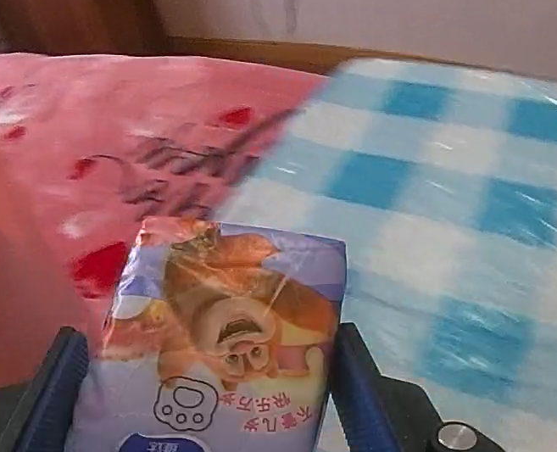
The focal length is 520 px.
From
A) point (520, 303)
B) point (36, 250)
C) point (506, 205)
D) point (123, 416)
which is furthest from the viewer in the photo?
point (506, 205)

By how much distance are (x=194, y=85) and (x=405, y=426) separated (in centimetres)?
74.6

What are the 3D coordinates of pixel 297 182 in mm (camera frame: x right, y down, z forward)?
(15, -32, 392)

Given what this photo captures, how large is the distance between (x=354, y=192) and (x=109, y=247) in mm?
306

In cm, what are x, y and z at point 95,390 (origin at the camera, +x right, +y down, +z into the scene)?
(-3.7, 3.4, 9.8)

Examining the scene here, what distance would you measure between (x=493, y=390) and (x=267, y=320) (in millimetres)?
190

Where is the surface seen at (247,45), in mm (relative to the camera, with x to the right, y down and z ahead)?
(-110, -688, 1913)

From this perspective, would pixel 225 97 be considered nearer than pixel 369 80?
No

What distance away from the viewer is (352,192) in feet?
1.22

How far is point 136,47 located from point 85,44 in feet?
0.73

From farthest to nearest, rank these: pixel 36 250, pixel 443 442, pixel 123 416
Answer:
pixel 36 250 > pixel 123 416 > pixel 443 442

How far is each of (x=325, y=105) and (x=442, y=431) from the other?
40.7cm

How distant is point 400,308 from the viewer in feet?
0.97

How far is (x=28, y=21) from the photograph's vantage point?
2.08 m

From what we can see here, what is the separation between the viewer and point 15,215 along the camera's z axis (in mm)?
284

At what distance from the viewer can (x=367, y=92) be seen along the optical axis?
460 millimetres

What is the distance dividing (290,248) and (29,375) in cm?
24.2

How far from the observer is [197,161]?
2.070 ft

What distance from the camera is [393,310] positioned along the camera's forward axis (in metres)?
0.29

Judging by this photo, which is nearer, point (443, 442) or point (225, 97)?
point (443, 442)

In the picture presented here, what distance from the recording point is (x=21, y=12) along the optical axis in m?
2.06

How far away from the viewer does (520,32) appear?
129.7 cm
